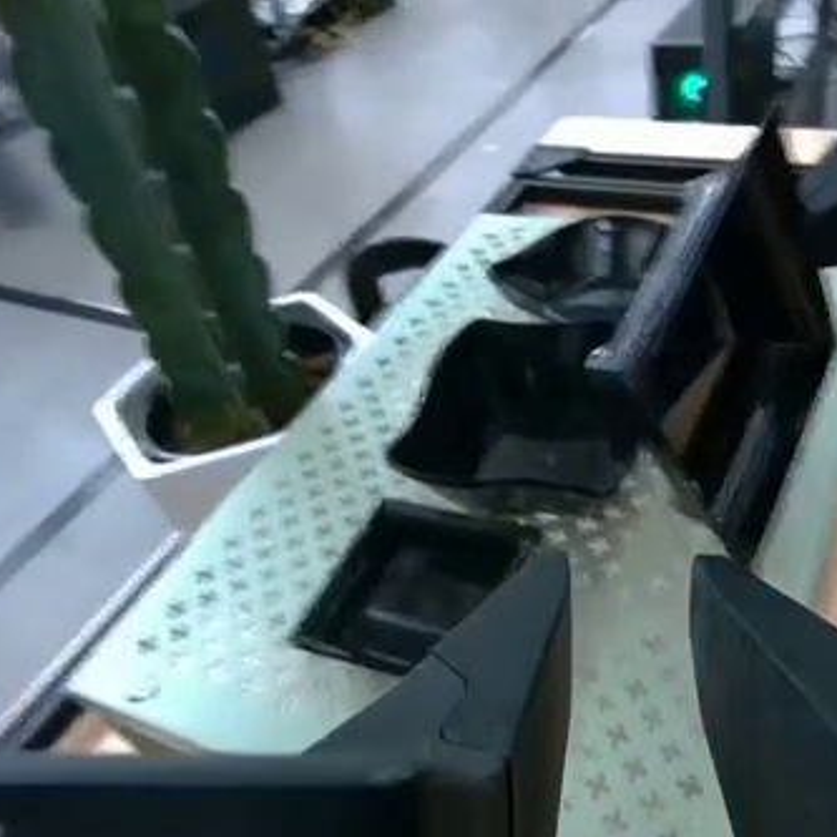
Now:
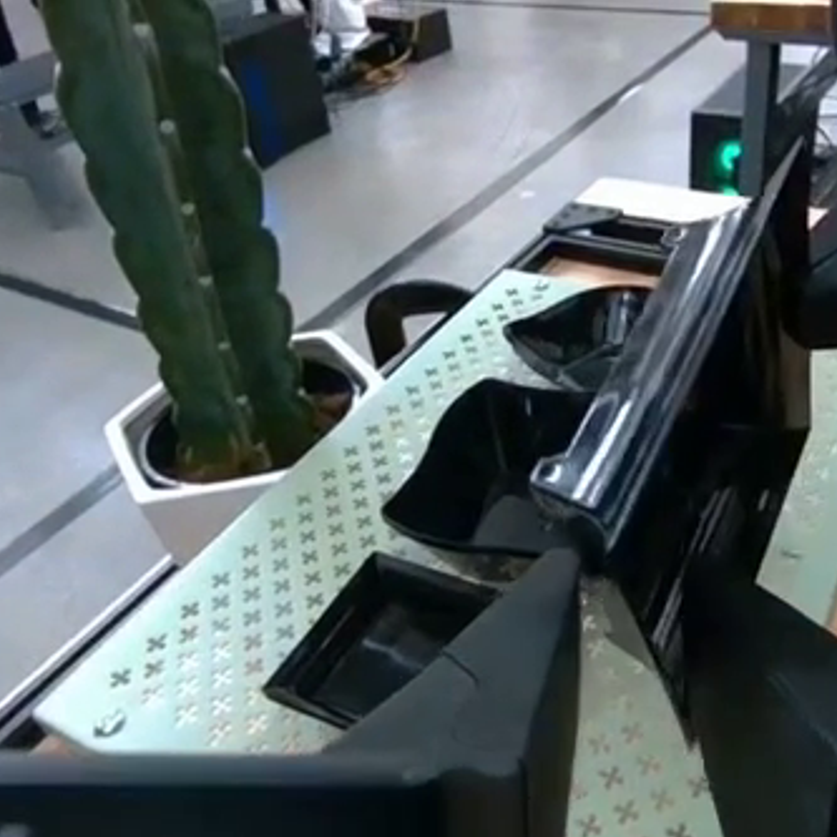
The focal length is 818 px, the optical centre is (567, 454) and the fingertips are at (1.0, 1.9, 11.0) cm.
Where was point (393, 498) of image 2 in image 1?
[396, 445]
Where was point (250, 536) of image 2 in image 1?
[255, 499]
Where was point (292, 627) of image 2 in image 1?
[310, 579]
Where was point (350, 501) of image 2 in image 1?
[351, 454]
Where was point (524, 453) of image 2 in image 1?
[519, 389]
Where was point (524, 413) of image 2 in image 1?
[514, 351]
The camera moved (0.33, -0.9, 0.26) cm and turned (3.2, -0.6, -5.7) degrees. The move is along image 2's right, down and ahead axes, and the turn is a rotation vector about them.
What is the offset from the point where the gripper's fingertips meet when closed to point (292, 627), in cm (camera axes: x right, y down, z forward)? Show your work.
Same point in image 1: (310, 579)
Lens distortion: small
With the camera's turn undone = (310, 579) rotated by (-3.2, 0.6, 5.7) degrees = (304, 600)
Shift in y = 600 - 627 = -27 px
Pixels from centre = 600 - 454 = 146 px
Depth = (focal length · move down - pixels from centre · move ahead) / shift = (818 · (-0.9) - 146 · 0.26) / (-27) = (-736.2 - 37.96) / (-27) = -774.16 / (-27) = 28.7 cm
Right of the camera = (x - centre x) · depth / focal length = (292 - 567) · 28.7 / 818 = -9.6 cm
Down from the camera = (y - centre y) · depth / focal length = (627 - 454) · 28.7 / 818 = 6.1 cm
From the fingertips = (right, down, depth) - fingertips = (-9.6, 6.1, 28.7) - (1.0, 1.9, 11.0) = (-10.6, 4.2, 17.7) cm
Between the fingers? no
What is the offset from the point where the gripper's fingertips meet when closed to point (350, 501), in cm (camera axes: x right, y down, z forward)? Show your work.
Same point in image 1: (351, 454)
Lens distortion: small
With the camera's turn undone = (351, 454) rotated by (-3.2, 0.6, 5.7) degrees = (359, 479)
Shift in y = 479 - 501 = -22 px
Pixels from centre = 479 - 454 = 25 px
Depth = (focal length · move down - pixels from centre · move ahead) / shift = (818 · (-0.9) - 25 · 0.26) / (-22) = (-736.2 - 6.5) / (-22) = -742.7 / (-22) = 33.8 cm
Right of the camera = (x - centre x) · depth / focal length = (350 - 567) · 33.8 / 818 = -9.0 cm
Down from the camera = (y - centre y) · depth / focal length = (501 - 454) · 33.8 / 818 = 1.9 cm
From the fingertips = (right, down, depth) - fingertips = (-9.0, 1.9, 33.8) - (1.0, 1.9, 11.0) = (-10.0, 0.0, 22.8) cm
Between the fingers? no
